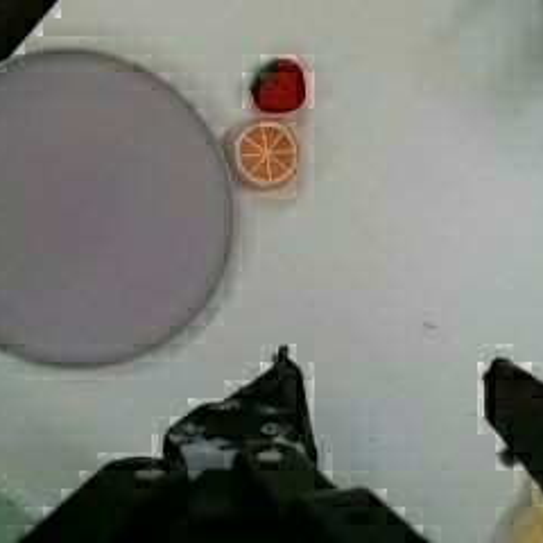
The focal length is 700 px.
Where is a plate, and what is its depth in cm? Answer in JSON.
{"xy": [73, 207], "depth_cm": 50.9}
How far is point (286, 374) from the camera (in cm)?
14.8
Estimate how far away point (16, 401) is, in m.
0.529
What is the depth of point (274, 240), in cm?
52.6
